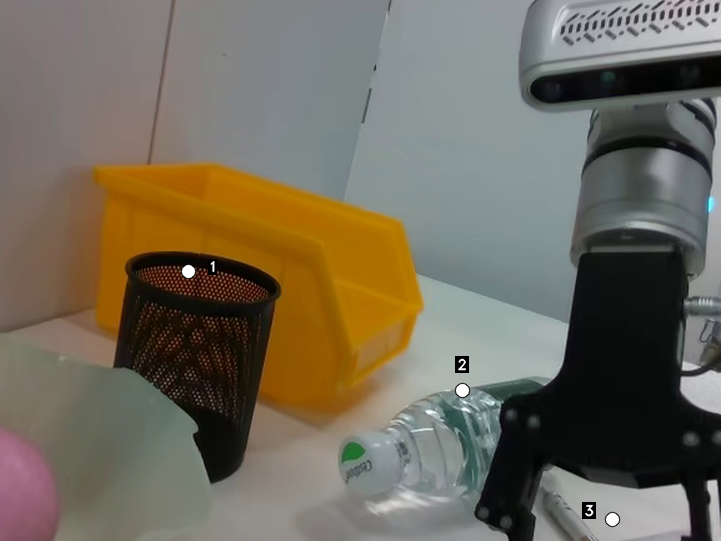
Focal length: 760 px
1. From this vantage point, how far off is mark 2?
0.457 meters
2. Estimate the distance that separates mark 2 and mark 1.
0.177 meters
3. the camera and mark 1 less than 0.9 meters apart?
yes
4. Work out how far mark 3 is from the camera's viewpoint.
0.469 meters
